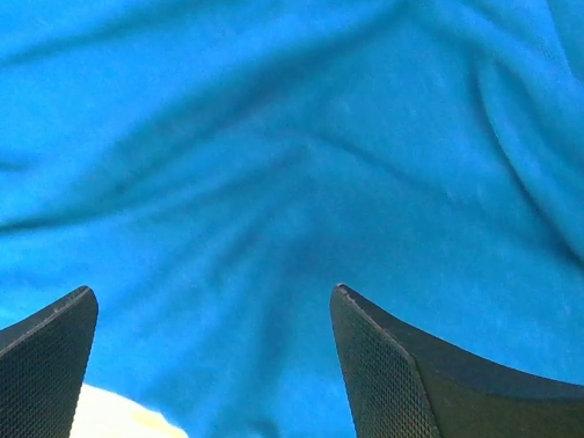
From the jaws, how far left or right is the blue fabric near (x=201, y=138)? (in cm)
left 0.6

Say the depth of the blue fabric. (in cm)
20.4

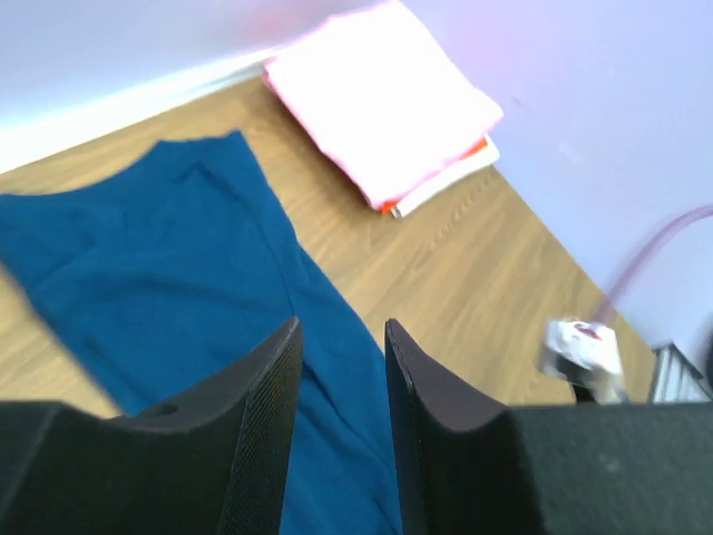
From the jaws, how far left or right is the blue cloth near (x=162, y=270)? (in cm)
left 15.4

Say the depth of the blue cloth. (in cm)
35.3

